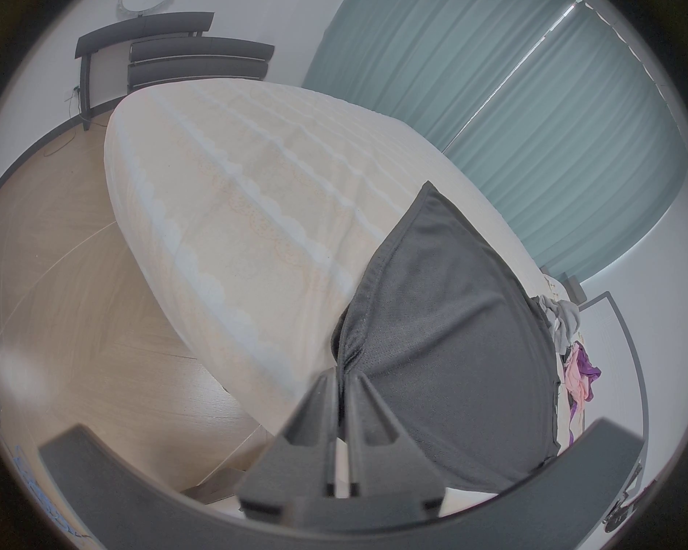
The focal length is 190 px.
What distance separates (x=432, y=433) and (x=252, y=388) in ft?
0.41

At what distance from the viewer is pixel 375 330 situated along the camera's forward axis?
0.402 feet

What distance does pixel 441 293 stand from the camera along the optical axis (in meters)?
0.18

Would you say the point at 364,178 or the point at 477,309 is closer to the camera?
the point at 477,309

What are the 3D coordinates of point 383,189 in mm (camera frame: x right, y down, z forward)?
(56, -122, 253)

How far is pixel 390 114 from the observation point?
128.3cm

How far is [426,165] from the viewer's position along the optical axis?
49.1cm

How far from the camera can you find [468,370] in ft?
0.48

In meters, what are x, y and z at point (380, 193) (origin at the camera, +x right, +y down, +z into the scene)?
(0.050, -0.111, 0.242)

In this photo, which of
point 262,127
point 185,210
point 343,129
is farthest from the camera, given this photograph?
point 343,129

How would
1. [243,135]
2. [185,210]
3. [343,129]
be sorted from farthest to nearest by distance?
[343,129], [243,135], [185,210]

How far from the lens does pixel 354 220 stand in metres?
0.18

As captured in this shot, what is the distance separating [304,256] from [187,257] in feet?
0.27

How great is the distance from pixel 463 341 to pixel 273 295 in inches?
6.89

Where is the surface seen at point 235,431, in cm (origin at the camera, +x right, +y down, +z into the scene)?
(-26.8, 38.7, 34.3)

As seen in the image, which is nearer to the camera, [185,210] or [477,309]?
[185,210]

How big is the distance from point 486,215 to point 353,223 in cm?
71.0

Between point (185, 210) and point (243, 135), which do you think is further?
point (243, 135)

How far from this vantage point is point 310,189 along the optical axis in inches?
7.01

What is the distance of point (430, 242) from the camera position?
22.6 cm

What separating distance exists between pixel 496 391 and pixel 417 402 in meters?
0.13

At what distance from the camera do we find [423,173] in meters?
0.41

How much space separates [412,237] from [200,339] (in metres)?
0.22
